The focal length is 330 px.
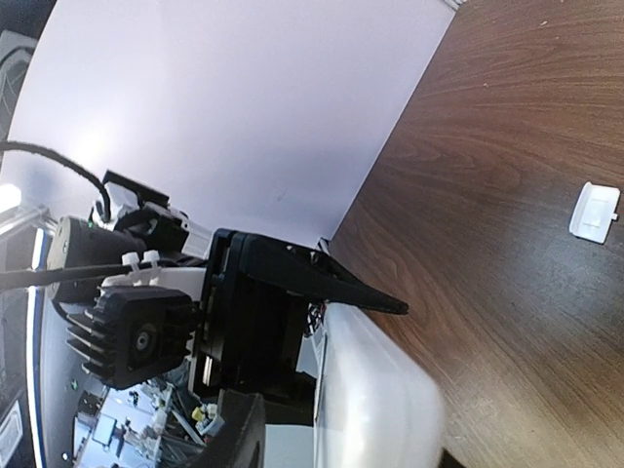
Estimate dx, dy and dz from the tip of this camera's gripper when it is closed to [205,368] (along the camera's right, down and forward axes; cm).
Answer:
(-6.0, 1.7, 6.6)

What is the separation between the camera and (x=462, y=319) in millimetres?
310

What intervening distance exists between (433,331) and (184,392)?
335.6 centimetres

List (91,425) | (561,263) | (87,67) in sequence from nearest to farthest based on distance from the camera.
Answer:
(561,263) < (87,67) < (91,425)

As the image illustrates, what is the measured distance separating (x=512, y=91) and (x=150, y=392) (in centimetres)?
385.6

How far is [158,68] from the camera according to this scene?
64.0cm

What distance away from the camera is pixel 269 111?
28.24 inches

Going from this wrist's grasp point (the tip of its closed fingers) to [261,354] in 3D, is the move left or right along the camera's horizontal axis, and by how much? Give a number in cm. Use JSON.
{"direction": "left", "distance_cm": 3.1}

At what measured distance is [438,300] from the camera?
35.8 centimetres

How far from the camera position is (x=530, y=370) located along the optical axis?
0.21 meters

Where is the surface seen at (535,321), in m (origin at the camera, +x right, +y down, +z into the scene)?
(0.184, 0.075, 0.228)

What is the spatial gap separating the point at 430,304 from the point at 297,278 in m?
0.27

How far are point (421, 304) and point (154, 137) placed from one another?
668mm

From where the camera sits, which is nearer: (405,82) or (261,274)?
(261,274)

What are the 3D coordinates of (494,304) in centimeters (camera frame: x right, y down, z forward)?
(16.9, 6.9, 27.8)

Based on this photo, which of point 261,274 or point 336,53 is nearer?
point 261,274

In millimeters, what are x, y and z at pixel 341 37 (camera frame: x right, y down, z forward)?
(60, -459, 687)

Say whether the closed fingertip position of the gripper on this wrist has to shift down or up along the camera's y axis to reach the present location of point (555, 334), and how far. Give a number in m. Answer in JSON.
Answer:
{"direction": "down", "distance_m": 0.027}

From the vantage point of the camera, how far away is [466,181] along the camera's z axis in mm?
396

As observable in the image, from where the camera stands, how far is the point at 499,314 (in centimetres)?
26.9

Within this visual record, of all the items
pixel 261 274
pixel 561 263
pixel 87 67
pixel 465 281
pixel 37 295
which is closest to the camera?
pixel 261 274

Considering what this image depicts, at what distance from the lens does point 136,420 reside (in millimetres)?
2700

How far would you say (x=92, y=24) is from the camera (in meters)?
0.57

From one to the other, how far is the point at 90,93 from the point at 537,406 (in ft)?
3.15

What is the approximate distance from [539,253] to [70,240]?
355 millimetres

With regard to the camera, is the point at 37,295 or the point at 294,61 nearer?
the point at 294,61

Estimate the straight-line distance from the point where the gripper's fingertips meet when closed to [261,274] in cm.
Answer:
7.5
